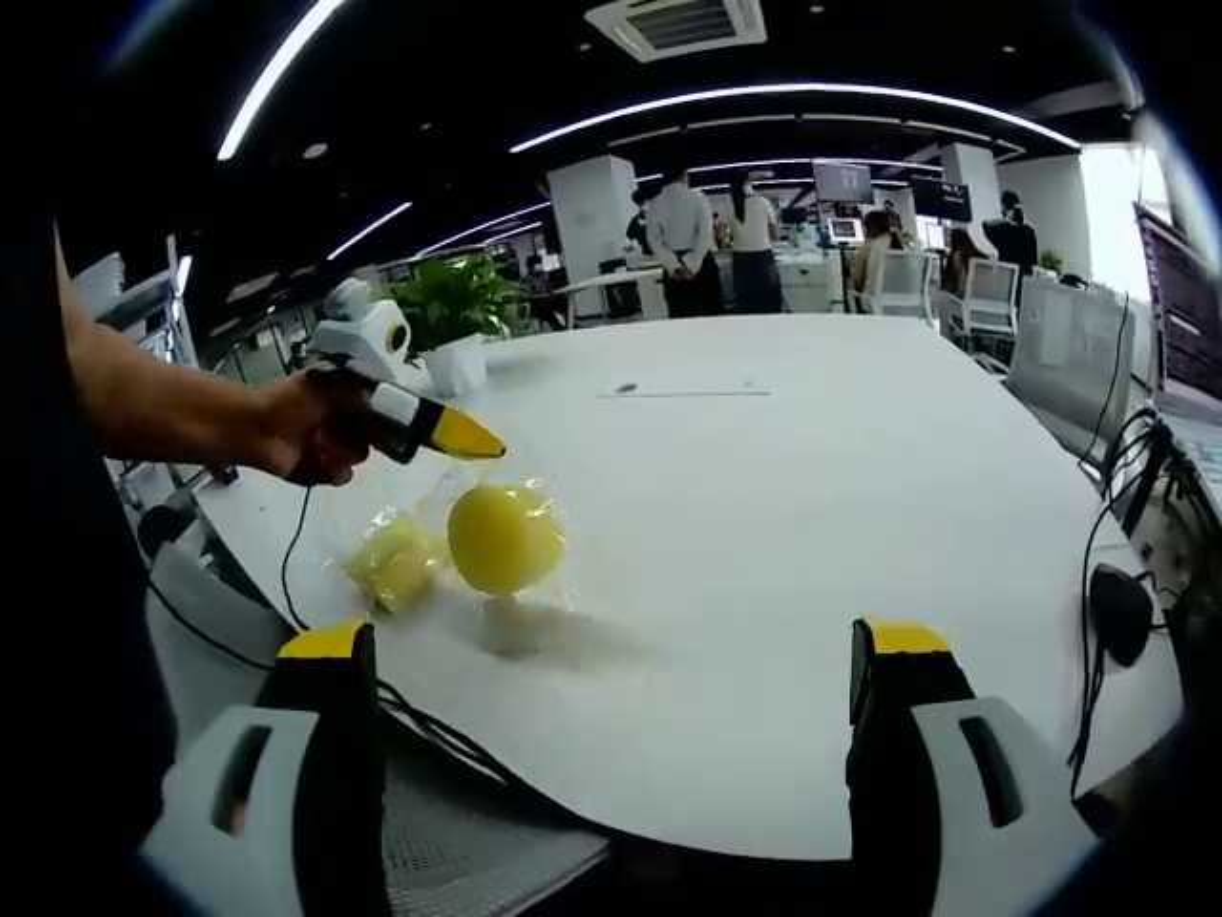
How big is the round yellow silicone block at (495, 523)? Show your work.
Actual span ≈ 7.8 cm
Edge pixels: (477, 485), (527, 586)
Span in the image = √((527 - 477)² + (586 - 485)²) = 113 px
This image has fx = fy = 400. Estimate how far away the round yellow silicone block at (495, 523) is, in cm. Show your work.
Distance from the camera = focal length · actual span / span in the image = 400 · 7.8 / 113 = 27.6 cm
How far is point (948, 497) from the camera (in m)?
0.294
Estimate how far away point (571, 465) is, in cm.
50.0
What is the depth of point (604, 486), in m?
0.445
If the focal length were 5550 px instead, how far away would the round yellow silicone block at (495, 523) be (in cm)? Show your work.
Distance from the camera = focal length · actual span / span in the image = 5550 · 7.8 / 113 = 383.1 cm
